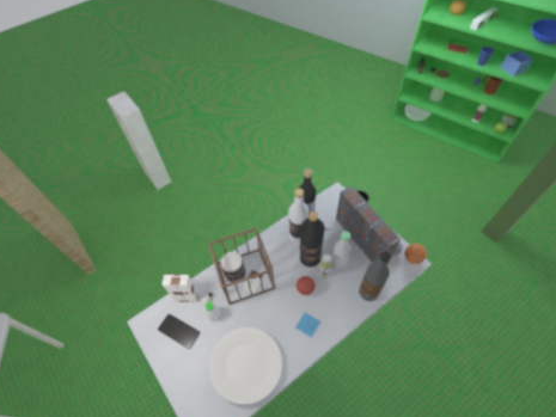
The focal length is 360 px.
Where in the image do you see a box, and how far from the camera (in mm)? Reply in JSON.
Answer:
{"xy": [181, 288], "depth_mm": 1251}

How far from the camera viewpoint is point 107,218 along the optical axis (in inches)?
92.85

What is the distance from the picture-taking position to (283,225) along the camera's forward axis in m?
1.555

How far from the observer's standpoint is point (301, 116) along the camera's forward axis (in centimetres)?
286.5

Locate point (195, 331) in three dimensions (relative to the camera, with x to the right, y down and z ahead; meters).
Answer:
(-0.304, 0.455, 1.288)

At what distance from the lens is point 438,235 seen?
7.178 ft

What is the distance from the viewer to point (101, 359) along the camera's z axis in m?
1.827

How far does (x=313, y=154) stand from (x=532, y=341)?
169.3 centimetres

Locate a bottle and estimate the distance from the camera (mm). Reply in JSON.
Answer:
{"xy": [297, 216], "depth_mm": 1344}

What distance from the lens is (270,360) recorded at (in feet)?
4.003

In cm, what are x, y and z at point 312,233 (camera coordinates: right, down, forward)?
(12.1, 8.8, 123.5)

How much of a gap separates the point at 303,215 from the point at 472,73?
73.93 inches

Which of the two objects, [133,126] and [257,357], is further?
[133,126]

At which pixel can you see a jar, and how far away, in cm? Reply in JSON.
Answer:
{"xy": [233, 267], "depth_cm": 131.9}

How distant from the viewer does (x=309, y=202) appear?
4.671ft

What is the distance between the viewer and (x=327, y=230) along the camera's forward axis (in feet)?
5.027

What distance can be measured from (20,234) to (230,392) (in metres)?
1.967

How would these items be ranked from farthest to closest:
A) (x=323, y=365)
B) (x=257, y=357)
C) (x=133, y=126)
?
(x=133, y=126), (x=323, y=365), (x=257, y=357)

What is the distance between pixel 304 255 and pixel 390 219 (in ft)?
3.602

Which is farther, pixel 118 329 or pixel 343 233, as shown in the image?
pixel 118 329
